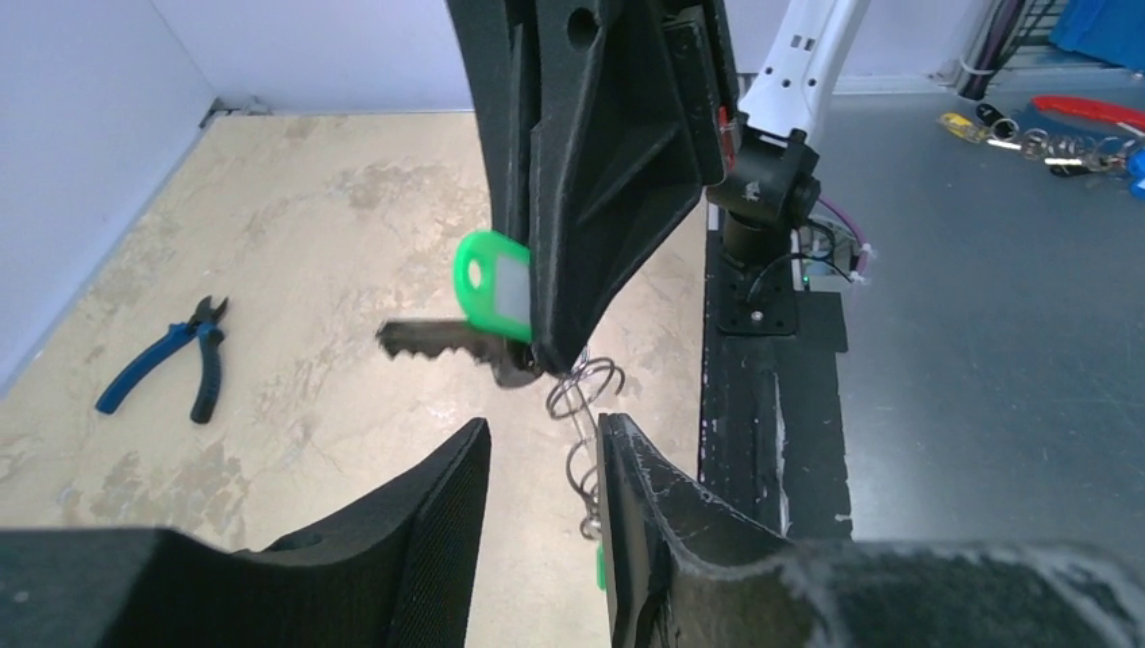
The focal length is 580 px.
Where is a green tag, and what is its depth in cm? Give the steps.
Pixel: (493, 284)
Edge pixels: (490, 229), (493, 333)
Size in pixels = √((493 − 490)² + (333 − 229)²) = 104 px
Real size ≈ 2.3 cm
Depth = focal length × real size ÷ size in pixels = 580 × 2.3 ÷ 104 = 12.8 cm
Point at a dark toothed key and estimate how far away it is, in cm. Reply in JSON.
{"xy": [434, 342], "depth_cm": 11.9}
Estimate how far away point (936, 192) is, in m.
0.60
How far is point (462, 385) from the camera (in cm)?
54.2
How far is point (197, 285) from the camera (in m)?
0.66
